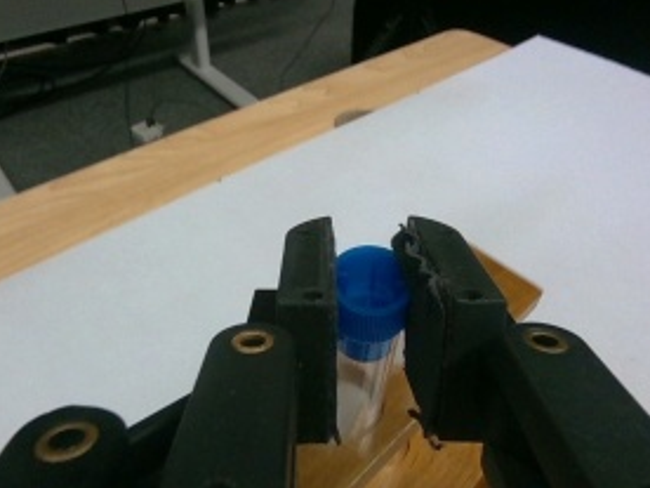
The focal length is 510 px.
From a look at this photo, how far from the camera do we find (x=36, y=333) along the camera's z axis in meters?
0.24

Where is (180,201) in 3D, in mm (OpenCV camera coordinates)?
(-90, -26, 318)

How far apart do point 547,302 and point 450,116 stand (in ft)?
0.63

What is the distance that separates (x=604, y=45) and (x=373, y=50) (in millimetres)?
677

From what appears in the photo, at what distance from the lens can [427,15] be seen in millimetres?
1388

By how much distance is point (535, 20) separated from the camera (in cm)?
103.9

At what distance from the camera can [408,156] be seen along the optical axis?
36.5 cm

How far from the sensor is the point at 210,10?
2150 mm

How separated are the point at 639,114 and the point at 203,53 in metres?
1.52

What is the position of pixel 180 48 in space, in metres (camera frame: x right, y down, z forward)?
(-0.540, -0.728, 1.897)

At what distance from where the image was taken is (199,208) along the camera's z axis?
0.31 meters

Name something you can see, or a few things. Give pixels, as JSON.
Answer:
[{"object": "rack", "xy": [375, 484]}, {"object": "blue-capped tube", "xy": [368, 293]}]

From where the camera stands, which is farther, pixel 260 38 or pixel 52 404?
pixel 260 38

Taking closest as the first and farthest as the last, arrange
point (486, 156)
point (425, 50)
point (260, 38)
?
point (486, 156) → point (425, 50) → point (260, 38)

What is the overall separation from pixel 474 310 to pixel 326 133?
0.32 m

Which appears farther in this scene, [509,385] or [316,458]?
[316,458]

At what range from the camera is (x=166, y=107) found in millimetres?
1584

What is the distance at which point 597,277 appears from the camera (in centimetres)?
28.7
